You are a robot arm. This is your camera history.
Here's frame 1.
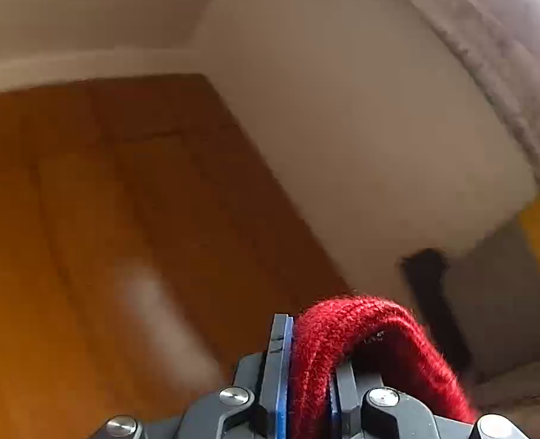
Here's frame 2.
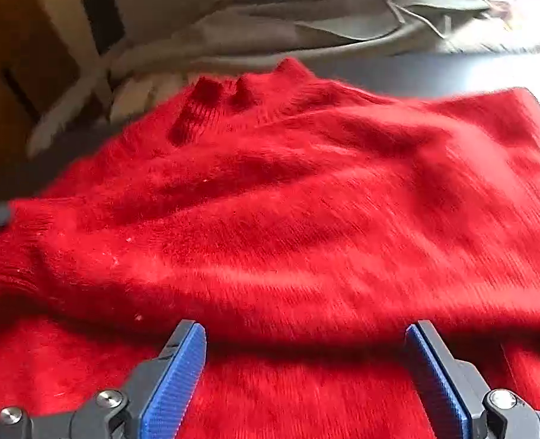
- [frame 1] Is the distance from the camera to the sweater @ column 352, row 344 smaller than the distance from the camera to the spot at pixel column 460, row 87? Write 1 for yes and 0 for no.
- 1
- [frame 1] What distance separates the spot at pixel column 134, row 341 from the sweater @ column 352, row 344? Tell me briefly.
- 1.22 m
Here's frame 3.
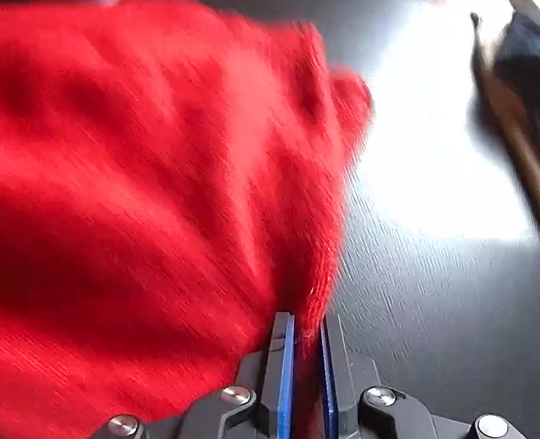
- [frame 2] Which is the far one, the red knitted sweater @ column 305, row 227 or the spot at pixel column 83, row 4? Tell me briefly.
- The spot at pixel column 83, row 4, it's more distant.
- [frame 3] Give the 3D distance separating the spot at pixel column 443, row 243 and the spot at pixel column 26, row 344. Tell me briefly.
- That's roughly 0.19 m.
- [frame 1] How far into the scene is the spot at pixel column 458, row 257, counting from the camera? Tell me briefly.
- 1.28 m from the camera.
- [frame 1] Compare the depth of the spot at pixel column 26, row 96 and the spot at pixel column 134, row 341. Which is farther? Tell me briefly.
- The spot at pixel column 26, row 96 is the farther one.
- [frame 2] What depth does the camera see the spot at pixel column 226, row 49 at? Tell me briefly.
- Close to 0.62 m.
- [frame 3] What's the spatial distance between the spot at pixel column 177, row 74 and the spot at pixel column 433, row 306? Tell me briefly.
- About 0.16 m, straight-line.
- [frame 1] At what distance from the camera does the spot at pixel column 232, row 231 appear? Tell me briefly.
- The spot at pixel column 232, row 231 sits about 1.56 m away.
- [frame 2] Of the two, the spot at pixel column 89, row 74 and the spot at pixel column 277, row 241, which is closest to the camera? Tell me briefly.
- The nearer one is the spot at pixel column 277, row 241.
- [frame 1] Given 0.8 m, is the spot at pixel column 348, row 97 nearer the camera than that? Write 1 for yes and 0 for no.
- 0
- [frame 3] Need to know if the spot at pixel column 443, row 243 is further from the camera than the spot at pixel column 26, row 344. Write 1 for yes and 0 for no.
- 1
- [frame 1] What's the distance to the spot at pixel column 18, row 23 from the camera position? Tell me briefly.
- Estimated at 1.28 m.
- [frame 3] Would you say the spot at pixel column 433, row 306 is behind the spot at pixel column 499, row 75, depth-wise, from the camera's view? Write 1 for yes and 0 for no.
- 0
